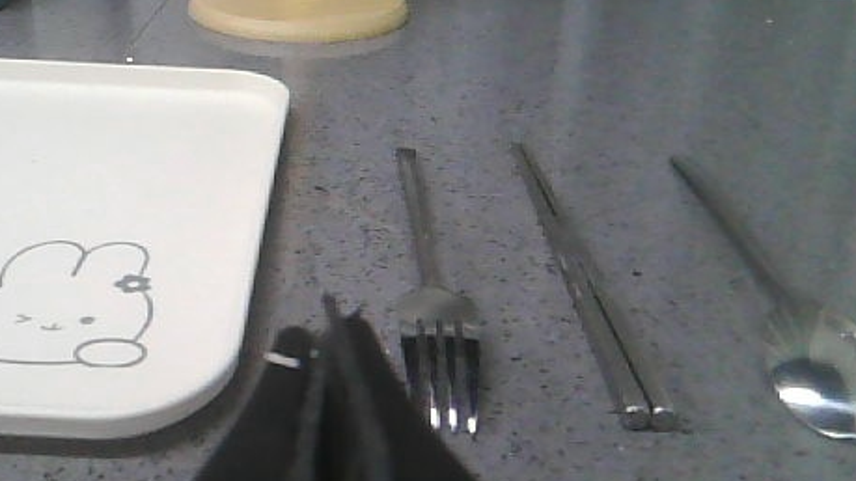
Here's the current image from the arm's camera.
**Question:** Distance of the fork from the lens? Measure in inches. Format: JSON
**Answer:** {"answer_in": 11.6}

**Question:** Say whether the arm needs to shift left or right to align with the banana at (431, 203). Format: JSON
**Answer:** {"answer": null}

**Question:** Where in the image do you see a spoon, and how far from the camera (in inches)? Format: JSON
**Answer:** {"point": [800, 332], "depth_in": 11.5}

